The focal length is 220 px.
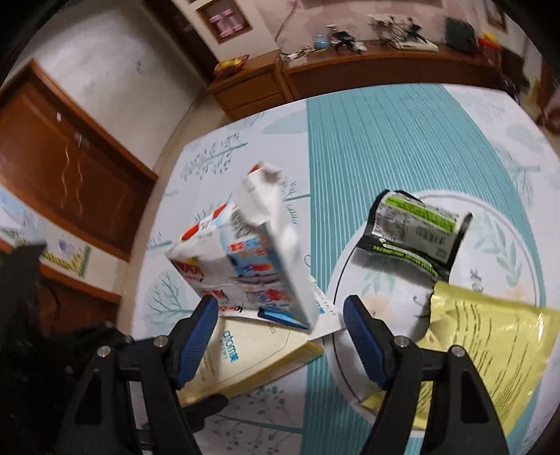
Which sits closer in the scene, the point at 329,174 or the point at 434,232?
the point at 434,232

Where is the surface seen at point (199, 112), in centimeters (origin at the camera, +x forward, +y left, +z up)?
(228.5, 100.2, 146.8)

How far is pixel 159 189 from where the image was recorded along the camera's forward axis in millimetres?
1725

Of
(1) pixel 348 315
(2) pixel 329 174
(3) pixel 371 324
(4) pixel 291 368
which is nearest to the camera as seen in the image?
(3) pixel 371 324

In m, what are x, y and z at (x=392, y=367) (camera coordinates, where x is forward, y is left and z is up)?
(0.057, -0.041, -0.050)

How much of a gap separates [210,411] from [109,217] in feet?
6.65

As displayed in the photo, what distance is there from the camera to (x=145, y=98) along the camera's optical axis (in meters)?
1.69

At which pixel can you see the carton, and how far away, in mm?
(252, 266), 104 mm

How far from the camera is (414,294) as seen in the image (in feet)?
0.43

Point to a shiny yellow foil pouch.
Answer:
[483,336]

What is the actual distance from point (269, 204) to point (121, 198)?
83.54 inches

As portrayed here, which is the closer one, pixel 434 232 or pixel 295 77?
pixel 434 232

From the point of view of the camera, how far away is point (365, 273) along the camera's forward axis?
15.3 centimetres

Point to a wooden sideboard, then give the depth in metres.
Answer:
(367,70), 1.033 metres

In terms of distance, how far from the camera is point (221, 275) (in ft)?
0.37

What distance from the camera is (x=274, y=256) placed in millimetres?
96

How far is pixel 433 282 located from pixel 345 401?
11.0 centimetres

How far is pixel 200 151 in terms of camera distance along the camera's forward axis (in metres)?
0.34

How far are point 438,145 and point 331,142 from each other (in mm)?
125

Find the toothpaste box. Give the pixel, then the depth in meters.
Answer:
[245,361], 0.116 meters

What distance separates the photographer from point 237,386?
114 mm
